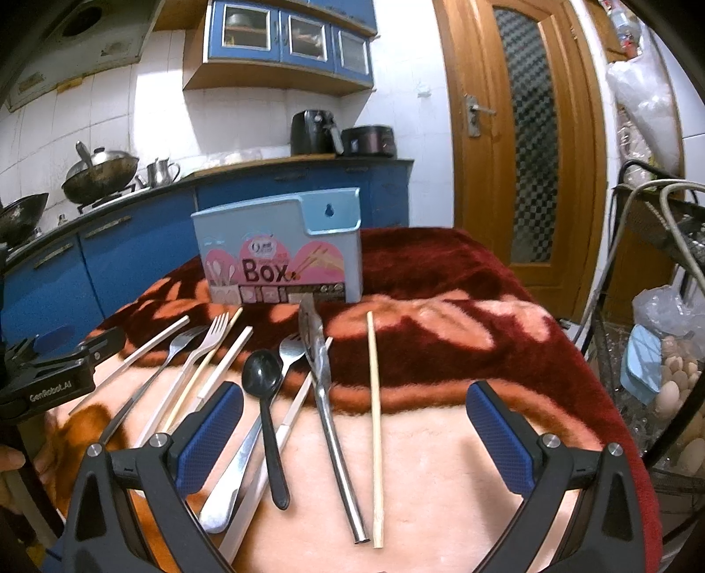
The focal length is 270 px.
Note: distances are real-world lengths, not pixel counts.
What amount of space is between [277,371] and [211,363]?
6.8 cm

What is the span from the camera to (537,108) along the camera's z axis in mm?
822

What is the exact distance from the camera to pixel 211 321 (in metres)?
0.255

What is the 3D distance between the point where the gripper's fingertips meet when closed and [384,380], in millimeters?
45

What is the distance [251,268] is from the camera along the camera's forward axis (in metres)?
0.267

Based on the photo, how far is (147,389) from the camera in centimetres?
16.5

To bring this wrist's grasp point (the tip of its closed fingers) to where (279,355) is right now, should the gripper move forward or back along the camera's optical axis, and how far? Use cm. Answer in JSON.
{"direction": "forward", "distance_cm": 6.4}

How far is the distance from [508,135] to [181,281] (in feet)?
4.868

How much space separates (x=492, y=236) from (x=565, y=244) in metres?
0.422

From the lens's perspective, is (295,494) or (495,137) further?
(495,137)

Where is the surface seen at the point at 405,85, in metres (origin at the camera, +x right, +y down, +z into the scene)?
(0.309, -1.301, 1.185)

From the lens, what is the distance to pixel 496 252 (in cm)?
133.5

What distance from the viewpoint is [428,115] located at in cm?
121.3

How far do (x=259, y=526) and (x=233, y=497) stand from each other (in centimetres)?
2.0

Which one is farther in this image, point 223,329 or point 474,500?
point 223,329

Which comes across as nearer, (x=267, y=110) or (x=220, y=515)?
(x=220, y=515)

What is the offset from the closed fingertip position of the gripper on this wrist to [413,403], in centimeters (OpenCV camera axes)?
(3.4, 2.1, 1.9)

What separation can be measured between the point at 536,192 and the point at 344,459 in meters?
1.465

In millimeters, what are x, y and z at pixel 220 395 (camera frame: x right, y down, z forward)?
(-52, 35, 92)

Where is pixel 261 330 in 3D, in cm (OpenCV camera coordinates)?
(-8.2, 2.2, 23.2)

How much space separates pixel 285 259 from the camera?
259mm

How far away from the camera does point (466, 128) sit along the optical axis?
1.119 m

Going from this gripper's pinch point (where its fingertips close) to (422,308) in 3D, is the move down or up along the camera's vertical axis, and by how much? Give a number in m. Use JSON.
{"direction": "up", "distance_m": 0.034}

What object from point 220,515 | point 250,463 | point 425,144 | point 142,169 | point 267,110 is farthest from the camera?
point 425,144

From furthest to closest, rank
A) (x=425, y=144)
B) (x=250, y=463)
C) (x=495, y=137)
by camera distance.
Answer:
(x=425, y=144) → (x=495, y=137) → (x=250, y=463)

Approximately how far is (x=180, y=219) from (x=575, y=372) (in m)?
0.872

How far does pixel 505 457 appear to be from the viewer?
0.225ft
